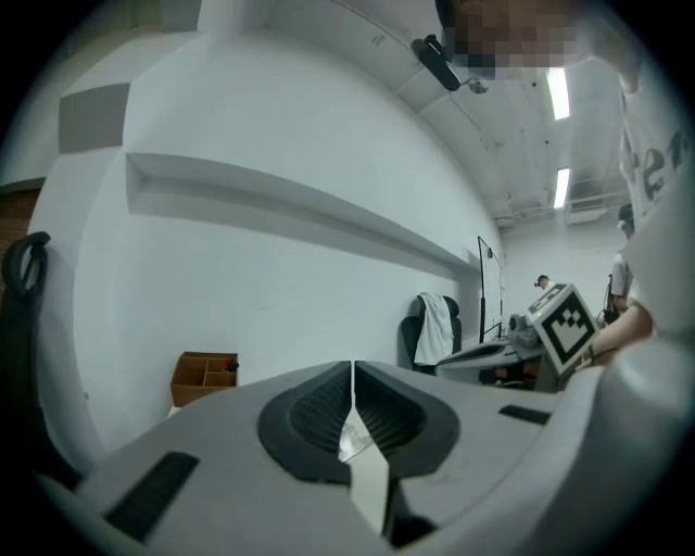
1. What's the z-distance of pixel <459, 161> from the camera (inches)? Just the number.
78.0
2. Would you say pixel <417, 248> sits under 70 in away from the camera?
yep
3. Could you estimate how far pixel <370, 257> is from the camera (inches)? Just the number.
35.1
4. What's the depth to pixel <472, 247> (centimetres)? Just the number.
160.5
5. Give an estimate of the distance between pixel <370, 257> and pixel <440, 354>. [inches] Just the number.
28.1
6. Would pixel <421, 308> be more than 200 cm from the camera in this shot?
nope
